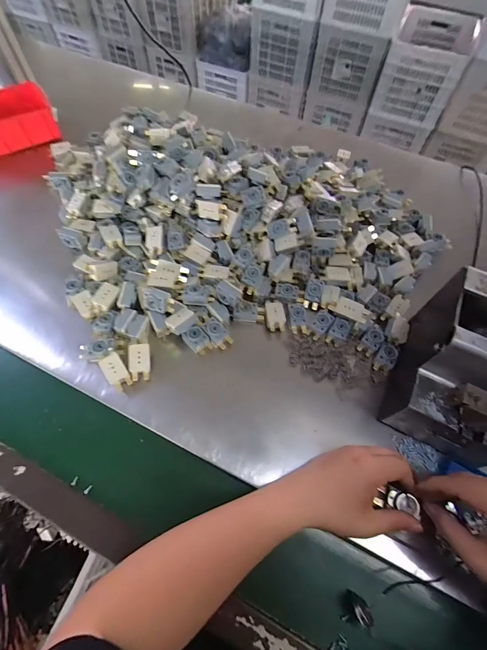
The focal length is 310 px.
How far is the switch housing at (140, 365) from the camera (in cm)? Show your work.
Opposite edges: (136, 343), (137, 381)
Real span ≈ 5.2 cm
Span in pixels = sqrt((137 - 136)^2 + (381 - 343)^2) = 38 px
Depth = focal length * real span / span in pixels = 310 * 5.2 / 38 = 42.4 cm
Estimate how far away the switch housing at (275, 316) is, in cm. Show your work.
Opposite edges: (272, 301), (274, 331)
Real span ≈ 4.6 cm
Span in pixels = sqrt((274 - 272)^2 + (331 - 301)^2) = 30 px
Depth = focal length * real span / span in pixels = 310 * 4.6 / 30 = 47.5 cm
